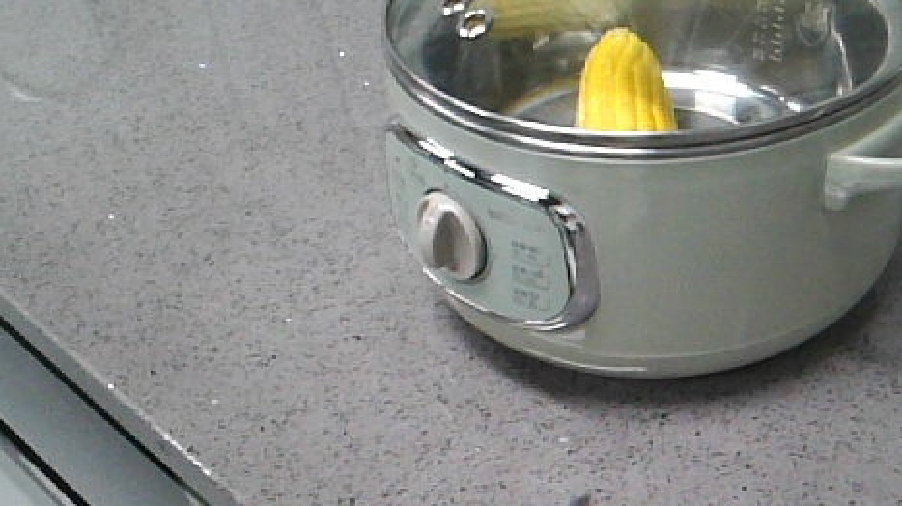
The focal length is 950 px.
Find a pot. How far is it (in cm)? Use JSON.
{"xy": [698, 246], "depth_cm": 36.2}
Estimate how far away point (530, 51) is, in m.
0.499
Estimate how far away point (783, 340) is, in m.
0.411
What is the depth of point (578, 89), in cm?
51.0
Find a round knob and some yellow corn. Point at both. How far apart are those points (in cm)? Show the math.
Round knob: at (449, 234), depth ≈ 39.4 cm
Yellow corn: at (624, 99), depth ≈ 44.9 cm
Difference across the image ≈ 10.4 cm
Depth difference = 44.9 - 39.4 = 5.5 cm
Total distance = √(difference across the image² + depth difference²) = √(10.4² + 5.5²) = 11.8 cm
